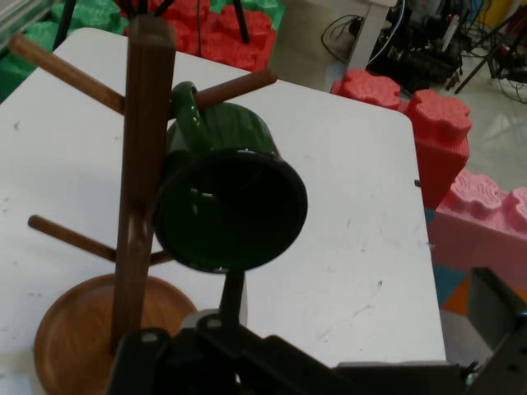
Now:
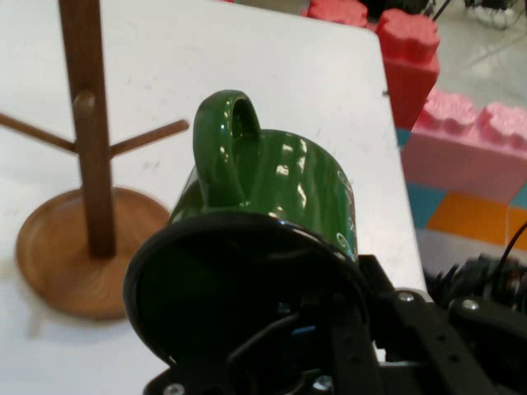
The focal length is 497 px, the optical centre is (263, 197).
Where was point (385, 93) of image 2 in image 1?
[417, 182]
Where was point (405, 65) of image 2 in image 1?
[435, 146]
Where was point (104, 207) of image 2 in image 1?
[133, 313]
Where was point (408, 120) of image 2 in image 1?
[434, 200]
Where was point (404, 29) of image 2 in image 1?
[437, 111]
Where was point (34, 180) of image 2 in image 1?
[61, 260]
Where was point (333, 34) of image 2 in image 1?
[366, 116]
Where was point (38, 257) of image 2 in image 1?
[57, 352]
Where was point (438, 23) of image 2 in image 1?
[462, 92]
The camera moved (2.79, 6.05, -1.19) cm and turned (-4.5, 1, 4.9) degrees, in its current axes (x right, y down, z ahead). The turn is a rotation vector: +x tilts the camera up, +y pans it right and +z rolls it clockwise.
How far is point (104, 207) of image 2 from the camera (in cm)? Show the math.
Same point in image 1: (133, 313)
Lens distortion: small
With the camera's turn undone = (133, 313) rotated by (4.5, -1, -4.9) degrees = (134, 284)
Parallax in y = 284 − 207 = 77 px
Pixels from centre = 284 − 197 = 87 px
Depth = (focal length × move down − pixels from centre × move ahead) ÷ parallax = (497 × 6.05 − 87 × (-1.19)) ÷ 77 = (3006.85 − (-103.53)) ÷ 77 = 3110.38 ÷ 77 = 40.4 cm
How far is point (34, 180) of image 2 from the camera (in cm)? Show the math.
Same point in image 1: (61, 260)
Lens distortion: small
With the camera's turn undone = (61, 260) rotated by (4.5, -1, -4.9) degrees = (57, 238)
Parallax in y = 238 − 180 = 58 px
Pixels from centre = 238 − 197 = 41 px
Depth = (focal length × move down − pixels from centre × move ahead) ÷ parallax = (497 × 6.05 − 41 × (-1.19)) ÷ 58 = (3006.85 − (-48.79)) ÷ 58 = 3055.64 ÷ 58 = 52.7 cm
